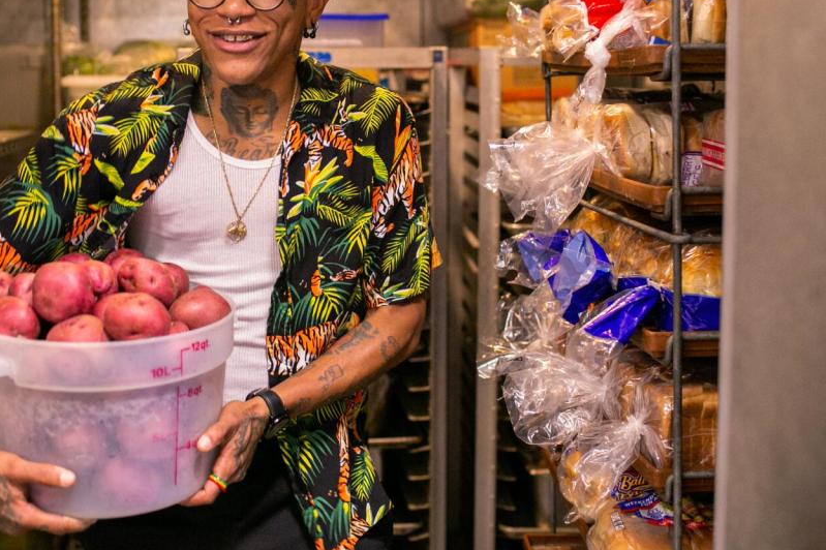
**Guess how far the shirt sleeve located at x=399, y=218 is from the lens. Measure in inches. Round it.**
70

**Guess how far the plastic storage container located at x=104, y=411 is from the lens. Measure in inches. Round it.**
55

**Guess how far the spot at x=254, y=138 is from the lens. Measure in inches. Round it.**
70

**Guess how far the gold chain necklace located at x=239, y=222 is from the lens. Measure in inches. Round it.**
68

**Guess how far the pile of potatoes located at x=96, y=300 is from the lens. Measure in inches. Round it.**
59

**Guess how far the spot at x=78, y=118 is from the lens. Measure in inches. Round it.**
68

